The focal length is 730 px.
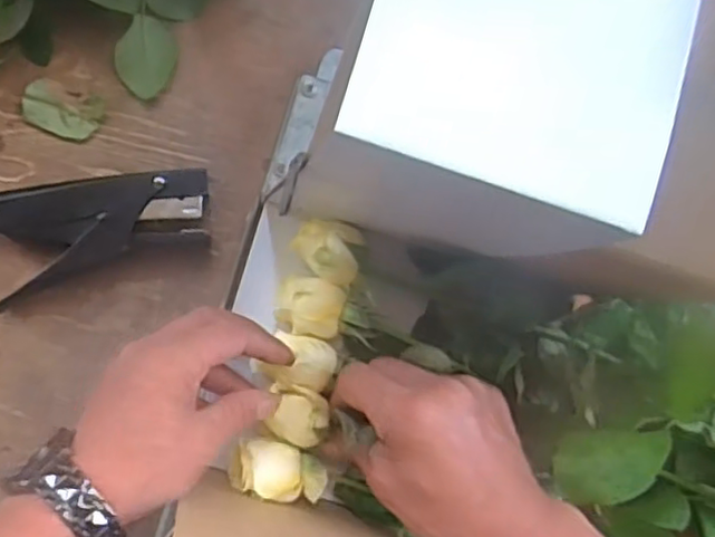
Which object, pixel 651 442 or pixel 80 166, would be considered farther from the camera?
pixel 80 166

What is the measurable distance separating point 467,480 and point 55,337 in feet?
0.886

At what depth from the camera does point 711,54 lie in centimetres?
55.1

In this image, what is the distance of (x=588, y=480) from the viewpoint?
1.294ft

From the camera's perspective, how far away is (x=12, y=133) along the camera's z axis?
448 mm

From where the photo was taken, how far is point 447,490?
14.79 inches

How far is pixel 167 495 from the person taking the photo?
1.168ft

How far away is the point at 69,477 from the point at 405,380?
17.8 cm

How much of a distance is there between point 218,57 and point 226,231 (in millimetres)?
116

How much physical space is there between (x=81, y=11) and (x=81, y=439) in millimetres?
274

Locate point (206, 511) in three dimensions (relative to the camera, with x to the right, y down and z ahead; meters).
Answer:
(-0.077, 0.124, 0.367)

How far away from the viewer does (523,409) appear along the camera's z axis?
1.559 feet

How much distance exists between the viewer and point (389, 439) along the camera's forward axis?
0.386m

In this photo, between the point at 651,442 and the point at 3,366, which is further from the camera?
the point at 3,366

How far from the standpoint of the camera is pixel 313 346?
431 mm

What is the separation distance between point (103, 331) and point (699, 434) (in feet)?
1.250

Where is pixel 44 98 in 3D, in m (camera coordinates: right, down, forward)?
(-0.203, -0.110, 0.447)

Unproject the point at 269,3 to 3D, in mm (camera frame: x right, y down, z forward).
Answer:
(-58, -173, 469)

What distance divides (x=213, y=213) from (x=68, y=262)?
0.099m

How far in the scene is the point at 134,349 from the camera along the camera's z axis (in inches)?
14.64

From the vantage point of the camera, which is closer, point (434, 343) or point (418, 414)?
point (418, 414)
